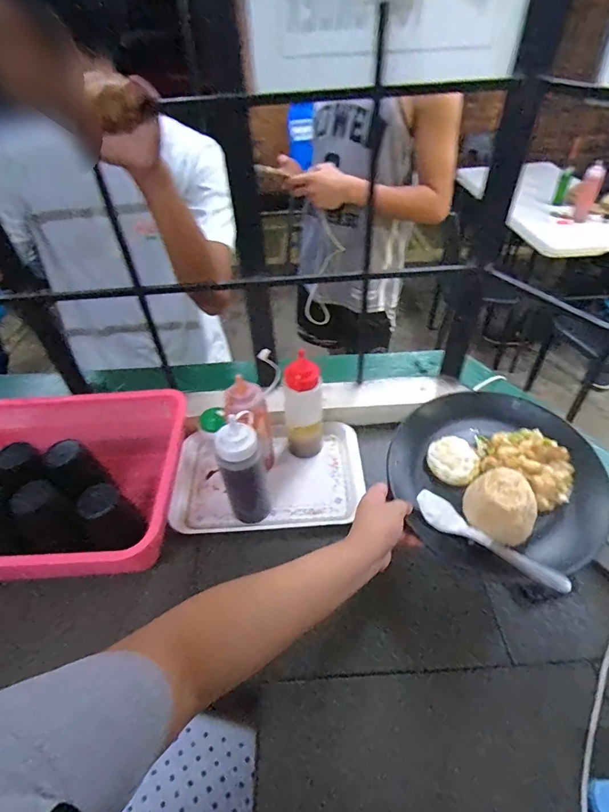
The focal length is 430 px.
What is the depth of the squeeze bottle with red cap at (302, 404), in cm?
69.3
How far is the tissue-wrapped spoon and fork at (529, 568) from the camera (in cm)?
52.2
